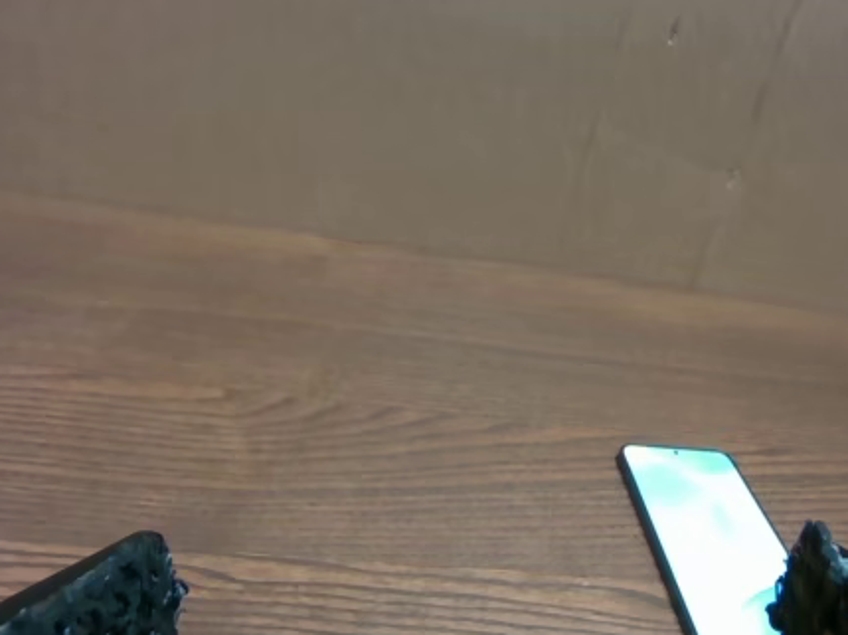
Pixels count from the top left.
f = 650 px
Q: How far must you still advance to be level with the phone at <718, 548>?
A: Roughly 18.3cm ahead of the tips.
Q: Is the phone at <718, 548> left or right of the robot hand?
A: Right, judging by the image.
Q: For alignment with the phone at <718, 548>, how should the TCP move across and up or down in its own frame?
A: You'd move 12.0cm right and 17.2cm down.
